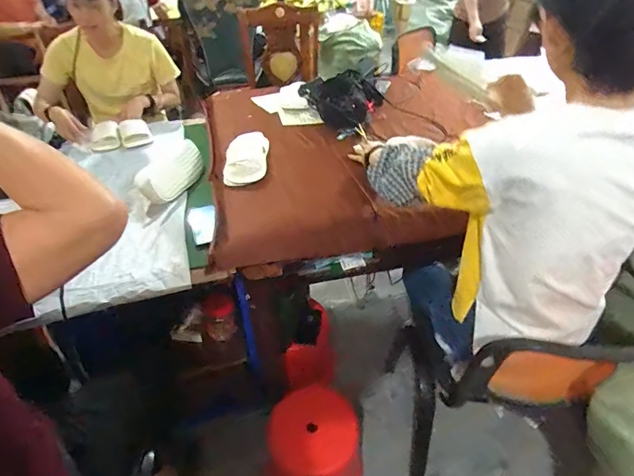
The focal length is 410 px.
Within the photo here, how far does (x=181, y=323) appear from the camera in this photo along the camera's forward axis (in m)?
1.198

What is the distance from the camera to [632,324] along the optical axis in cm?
108.5

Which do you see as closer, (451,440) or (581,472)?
(581,472)

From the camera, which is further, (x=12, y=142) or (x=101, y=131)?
(x=101, y=131)

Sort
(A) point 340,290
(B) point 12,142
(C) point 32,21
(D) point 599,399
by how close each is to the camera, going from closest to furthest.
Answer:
(B) point 12,142, (D) point 599,399, (A) point 340,290, (C) point 32,21

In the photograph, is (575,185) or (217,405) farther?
(217,405)

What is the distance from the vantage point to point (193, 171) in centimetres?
112.4

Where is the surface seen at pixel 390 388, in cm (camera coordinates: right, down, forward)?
(25.1, 51.6, 139.0)

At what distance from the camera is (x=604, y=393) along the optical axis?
2.209 ft

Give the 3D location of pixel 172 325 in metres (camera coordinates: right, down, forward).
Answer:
(-0.427, 0.259, 1.196)

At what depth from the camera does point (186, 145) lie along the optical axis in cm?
120.9

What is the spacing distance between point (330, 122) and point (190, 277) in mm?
686

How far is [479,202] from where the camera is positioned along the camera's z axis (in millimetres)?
710

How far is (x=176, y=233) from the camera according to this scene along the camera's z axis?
3.436ft

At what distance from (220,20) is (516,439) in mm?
2196

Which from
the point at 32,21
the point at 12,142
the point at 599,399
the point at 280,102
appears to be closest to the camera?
the point at 12,142

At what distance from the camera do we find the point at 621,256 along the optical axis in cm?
68.2

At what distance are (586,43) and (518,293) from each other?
16.70 inches

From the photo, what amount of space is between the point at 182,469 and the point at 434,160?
1.045 metres

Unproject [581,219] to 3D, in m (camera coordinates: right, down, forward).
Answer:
(0.410, -0.029, 0.631)

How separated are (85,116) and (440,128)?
1450mm

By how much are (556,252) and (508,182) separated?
0.506 feet

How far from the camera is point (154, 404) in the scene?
46.08 inches
